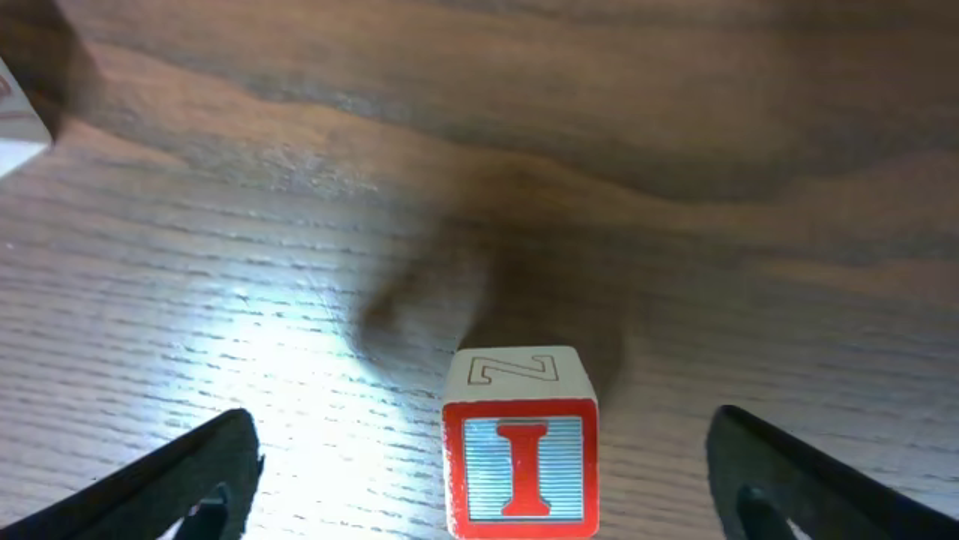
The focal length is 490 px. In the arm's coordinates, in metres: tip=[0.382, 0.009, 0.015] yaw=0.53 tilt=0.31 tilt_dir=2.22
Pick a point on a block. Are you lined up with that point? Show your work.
Block: at (520, 413)
Where the gripper would land: (473, 446)
Offset right in the image ≈ 0.009 m
Offset up in the image ≈ 0.007 m
Image right, in the arm's axes = (cos(yaw), sin(yaw)) = (cos(0.53), sin(0.53)) = (0.863, 0.506)
Image up, in the arm's axes = (-sin(yaw), cos(yaw)) = (-0.506, 0.863)
Move = offset right × image right + offset up × image up = 0.009 × (0.863, 0.506) + 0.007 × (-0.506, 0.863) = (0.004, 0.011) m
New position = tip + move = (0.382, 0.009) + (0.004, 0.011) = (0.386, 0.020) m
Length of the move = √(0.004² + 0.011²) = 0.012 m
Lined up (within 0.02 m)? 0.012 < 0.02, so yes
